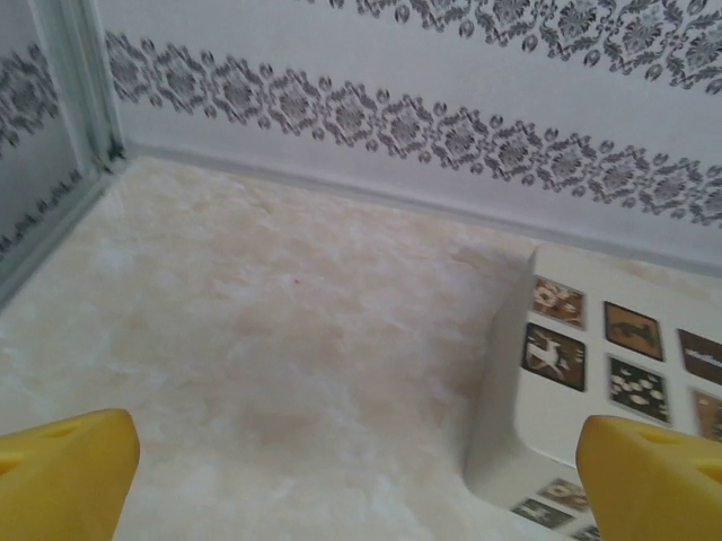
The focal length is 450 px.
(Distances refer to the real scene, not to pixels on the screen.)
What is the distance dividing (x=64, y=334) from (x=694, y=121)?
0.590 m

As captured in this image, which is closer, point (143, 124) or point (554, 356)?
point (554, 356)

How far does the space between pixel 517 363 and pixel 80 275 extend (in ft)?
1.100

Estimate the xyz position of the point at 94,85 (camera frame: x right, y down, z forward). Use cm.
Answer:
(-26.9, -19.6, 45.6)

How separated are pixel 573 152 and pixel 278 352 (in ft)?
1.214

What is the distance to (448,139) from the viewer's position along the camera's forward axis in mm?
473

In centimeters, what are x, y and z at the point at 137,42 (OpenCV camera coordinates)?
(-21.6, -23.1, 43.7)

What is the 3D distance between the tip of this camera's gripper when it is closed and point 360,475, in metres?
0.214

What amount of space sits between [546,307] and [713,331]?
0.124 metres

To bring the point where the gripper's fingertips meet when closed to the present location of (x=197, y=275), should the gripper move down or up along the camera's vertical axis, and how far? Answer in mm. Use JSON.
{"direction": "up", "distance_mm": 33}

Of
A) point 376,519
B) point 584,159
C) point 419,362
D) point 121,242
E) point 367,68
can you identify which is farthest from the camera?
point 584,159

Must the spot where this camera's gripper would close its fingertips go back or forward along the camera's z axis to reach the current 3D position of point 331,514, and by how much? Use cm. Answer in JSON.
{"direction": "forward", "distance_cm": 17.2}

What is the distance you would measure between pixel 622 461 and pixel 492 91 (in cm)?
42.3

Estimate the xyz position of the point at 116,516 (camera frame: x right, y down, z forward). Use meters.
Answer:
(-0.048, 0.049, 0.088)

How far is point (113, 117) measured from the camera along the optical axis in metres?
0.489

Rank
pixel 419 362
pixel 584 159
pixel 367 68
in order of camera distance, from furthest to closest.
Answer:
pixel 584 159 → pixel 367 68 → pixel 419 362

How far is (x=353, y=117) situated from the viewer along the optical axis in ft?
1.539

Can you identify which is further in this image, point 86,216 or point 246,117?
point 246,117

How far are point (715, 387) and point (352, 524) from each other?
0.239m

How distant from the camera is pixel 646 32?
0.385m

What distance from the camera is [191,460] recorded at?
0.273m

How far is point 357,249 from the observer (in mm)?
432

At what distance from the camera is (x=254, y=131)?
0.491 metres

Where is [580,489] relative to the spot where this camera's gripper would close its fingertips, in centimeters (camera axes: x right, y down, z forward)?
(12.2, 8.2, 14.3)

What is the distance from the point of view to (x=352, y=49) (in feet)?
1.384

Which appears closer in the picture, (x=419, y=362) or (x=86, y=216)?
(x=419, y=362)

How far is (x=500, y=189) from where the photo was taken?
1.661 ft
